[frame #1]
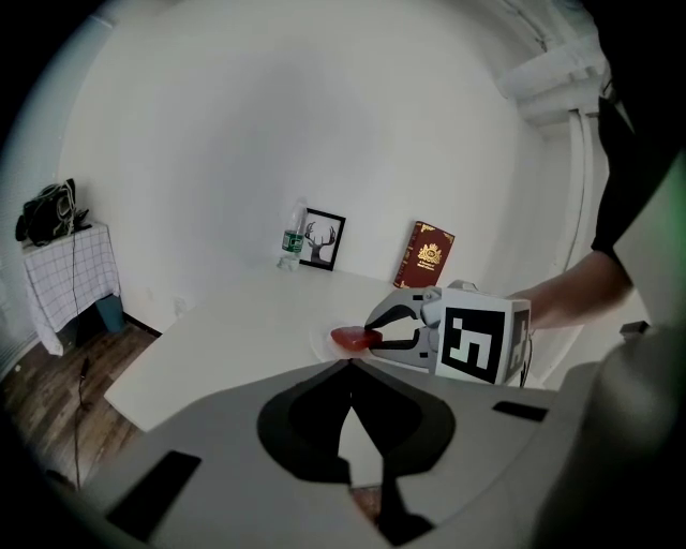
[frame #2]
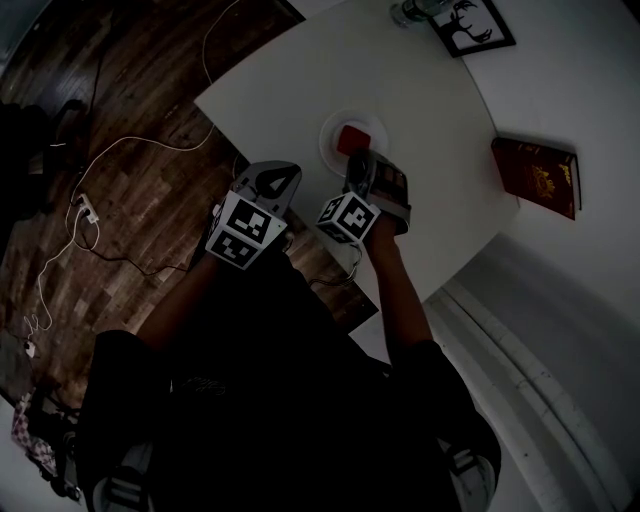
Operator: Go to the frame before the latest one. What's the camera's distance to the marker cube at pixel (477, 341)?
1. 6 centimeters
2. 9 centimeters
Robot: 2
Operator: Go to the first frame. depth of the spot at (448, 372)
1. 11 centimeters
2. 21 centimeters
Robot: 1
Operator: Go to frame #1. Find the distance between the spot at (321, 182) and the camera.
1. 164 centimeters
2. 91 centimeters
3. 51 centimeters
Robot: 3
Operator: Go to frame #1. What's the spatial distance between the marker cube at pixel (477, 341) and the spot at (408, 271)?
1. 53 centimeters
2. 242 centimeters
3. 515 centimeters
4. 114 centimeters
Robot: 1
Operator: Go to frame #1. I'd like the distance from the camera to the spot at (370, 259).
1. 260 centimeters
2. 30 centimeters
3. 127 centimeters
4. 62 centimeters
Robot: 4
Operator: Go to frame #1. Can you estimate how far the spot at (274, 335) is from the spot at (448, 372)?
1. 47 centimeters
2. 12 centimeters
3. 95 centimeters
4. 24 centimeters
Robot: 4
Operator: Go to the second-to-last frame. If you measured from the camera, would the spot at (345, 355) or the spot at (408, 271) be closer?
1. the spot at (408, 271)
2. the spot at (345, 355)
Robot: 2
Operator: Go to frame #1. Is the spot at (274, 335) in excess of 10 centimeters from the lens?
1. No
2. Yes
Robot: 2
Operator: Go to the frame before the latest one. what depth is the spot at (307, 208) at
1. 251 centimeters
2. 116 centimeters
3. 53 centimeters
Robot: 3
